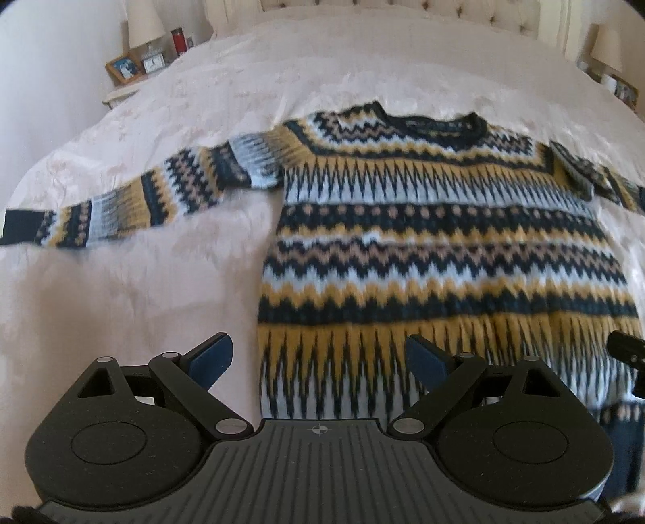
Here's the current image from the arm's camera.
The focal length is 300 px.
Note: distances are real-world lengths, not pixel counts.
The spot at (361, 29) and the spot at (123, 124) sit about 29.2 in from each other.
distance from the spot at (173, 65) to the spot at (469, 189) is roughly 37.5 in
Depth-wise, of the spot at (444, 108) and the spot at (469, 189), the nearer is the spot at (469, 189).
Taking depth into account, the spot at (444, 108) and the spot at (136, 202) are 19.1 in apart.
